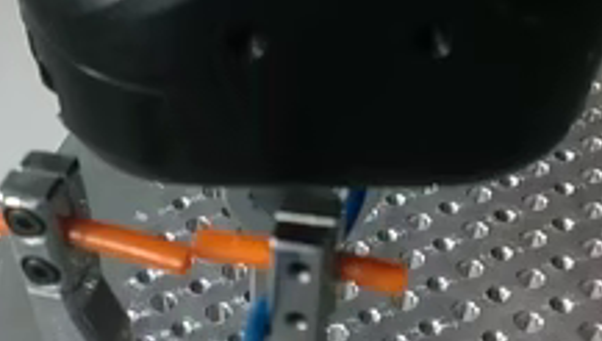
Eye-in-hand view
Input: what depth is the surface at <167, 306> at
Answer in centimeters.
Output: 29.0 centimeters, roughly.
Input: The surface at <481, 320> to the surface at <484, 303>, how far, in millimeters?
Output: Straight line: 8 millimeters.
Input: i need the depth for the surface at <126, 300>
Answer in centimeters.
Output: I'd say 28.6 centimeters.
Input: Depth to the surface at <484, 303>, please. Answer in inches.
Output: 11.4 inches.
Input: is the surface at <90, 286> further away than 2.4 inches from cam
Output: yes
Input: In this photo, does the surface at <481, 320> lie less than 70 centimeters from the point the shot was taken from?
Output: yes
